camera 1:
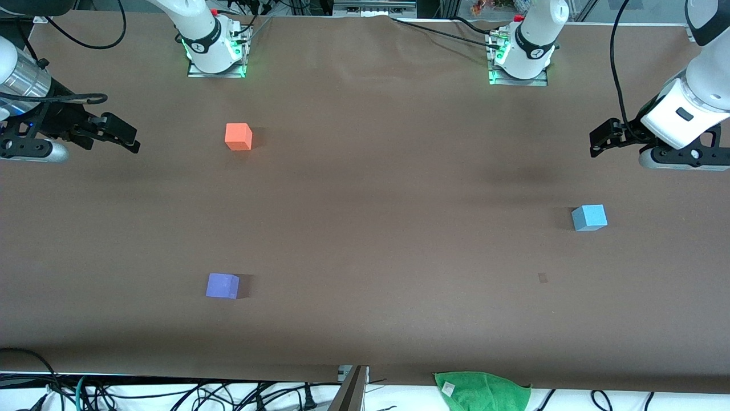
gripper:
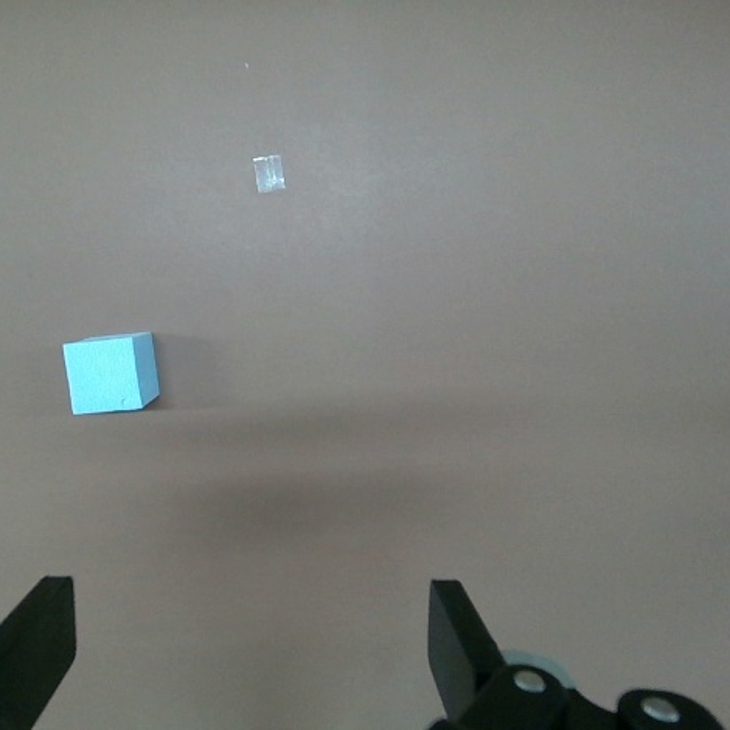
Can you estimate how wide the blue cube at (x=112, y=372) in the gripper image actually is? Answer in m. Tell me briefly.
0.08m wide.
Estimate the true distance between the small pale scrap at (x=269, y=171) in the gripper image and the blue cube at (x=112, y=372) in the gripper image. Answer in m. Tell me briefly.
approx 0.22m
